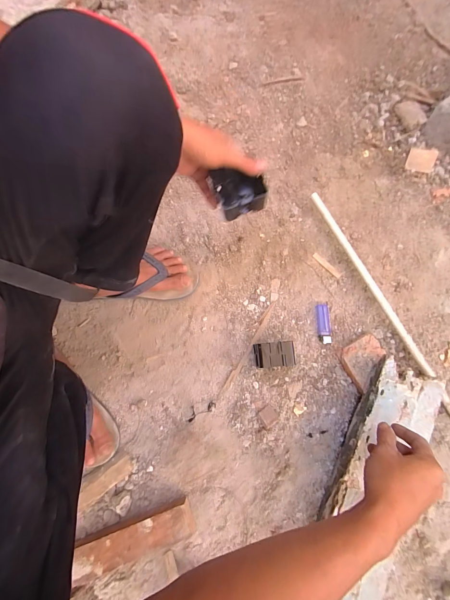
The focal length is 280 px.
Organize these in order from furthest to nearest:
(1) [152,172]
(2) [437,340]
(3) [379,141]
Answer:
(3) [379,141], (2) [437,340], (1) [152,172]

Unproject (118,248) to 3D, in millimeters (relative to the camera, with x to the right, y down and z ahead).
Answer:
(-140, -68, 375)

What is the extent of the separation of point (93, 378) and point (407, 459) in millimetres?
547

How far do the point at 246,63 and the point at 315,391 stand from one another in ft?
2.765

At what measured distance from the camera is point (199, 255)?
62.9 centimetres

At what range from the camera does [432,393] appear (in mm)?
486

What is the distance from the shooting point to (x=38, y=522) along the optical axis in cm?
22.5

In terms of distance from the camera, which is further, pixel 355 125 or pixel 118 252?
pixel 355 125

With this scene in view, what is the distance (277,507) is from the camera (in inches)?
19.22

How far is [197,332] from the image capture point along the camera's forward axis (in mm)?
589

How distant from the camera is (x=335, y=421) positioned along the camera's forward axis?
0.544 m

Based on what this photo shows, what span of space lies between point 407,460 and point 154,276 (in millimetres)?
484

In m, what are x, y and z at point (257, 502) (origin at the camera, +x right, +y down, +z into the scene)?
(0.057, 0.354, 0.496)

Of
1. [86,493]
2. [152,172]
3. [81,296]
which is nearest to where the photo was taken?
[152,172]

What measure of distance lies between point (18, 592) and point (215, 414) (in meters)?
0.387

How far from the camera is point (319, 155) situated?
69.2 centimetres

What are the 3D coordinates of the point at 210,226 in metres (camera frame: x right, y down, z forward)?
(-0.034, -0.169, 0.655)

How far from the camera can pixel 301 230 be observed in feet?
2.122

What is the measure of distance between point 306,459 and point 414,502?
22.4 cm

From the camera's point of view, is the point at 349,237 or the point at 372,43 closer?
the point at 349,237

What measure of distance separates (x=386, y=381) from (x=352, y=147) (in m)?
0.552

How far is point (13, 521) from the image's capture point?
21.6cm

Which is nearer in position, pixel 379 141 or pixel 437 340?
pixel 437 340
